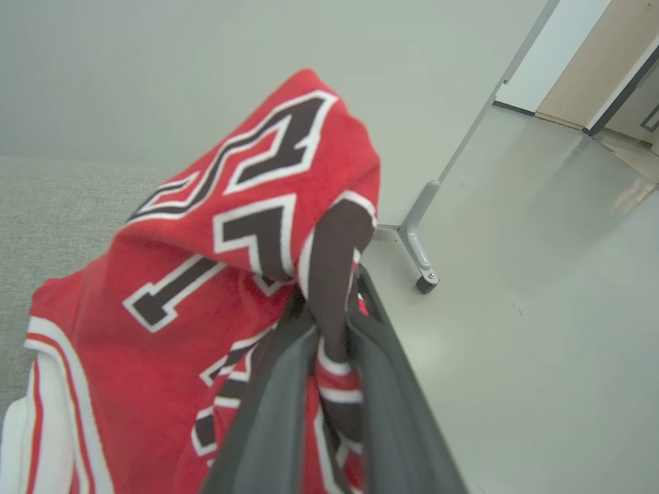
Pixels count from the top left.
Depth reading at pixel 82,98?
53.9cm
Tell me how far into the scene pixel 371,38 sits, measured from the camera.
62.1cm
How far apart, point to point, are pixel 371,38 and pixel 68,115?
55.0cm
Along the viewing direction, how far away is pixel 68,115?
54.9cm
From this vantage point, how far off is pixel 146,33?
50.9cm
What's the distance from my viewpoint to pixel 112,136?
59.3cm
